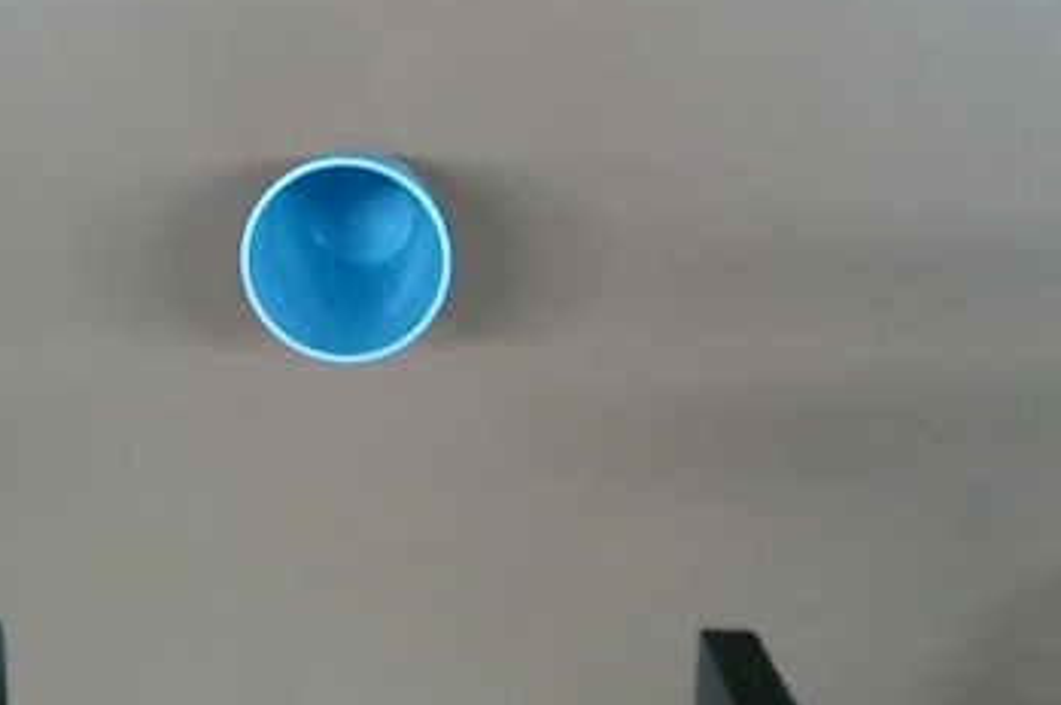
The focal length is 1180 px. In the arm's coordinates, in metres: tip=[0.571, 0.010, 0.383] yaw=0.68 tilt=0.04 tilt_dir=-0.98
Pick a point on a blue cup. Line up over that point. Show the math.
Blue cup: pixel (348, 241)
Where the gripper would land: (410, 226)
Error right in the image ~ -0.029 m
Error up in the image ~ -0.007 m
Image right, in the arm's axes = (cos(yaw), sin(yaw)) = (cos(0.68), sin(0.68)) = (0.778, 0.629)
Image up, in the arm's axes = (-sin(yaw), cos(yaw)) = (-0.629, 0.778)
Move = error right * image right + error up * image up = -0.029 * (0.778, 0.629) + (-0.007) * (-0.629, 0.778) = (-0.018, -0.024) m
Target = tip + move = (0.571, 0.010) + (-0.018, -0.024) = (0.553, -0.014) m
Length of the move = sqrt((-0.018)**2 + (-0.024)**2) = 0.030 m
Lined up before the move (within 0.02 m)? 0.030 >= 0.02, so no
